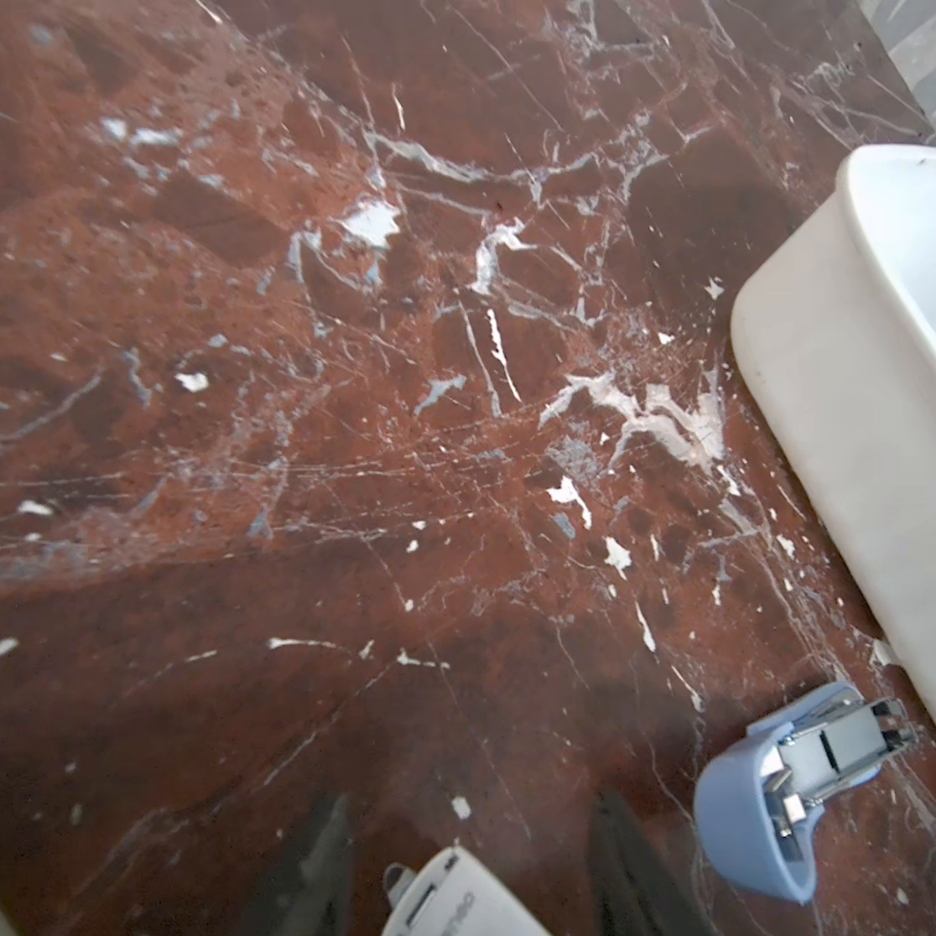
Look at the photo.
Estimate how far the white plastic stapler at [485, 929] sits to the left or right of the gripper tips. Right 4 millimetres.
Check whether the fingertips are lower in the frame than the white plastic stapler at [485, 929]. No.
